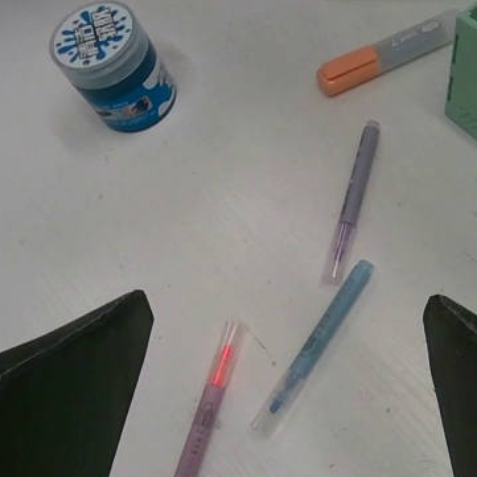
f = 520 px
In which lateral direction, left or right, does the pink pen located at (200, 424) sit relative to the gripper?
left
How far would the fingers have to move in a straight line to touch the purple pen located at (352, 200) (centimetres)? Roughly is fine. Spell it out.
twenty centimetres
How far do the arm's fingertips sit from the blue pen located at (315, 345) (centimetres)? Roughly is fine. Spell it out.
sixteen centimetres
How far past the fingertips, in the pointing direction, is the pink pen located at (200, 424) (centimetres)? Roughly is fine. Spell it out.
three centimetres
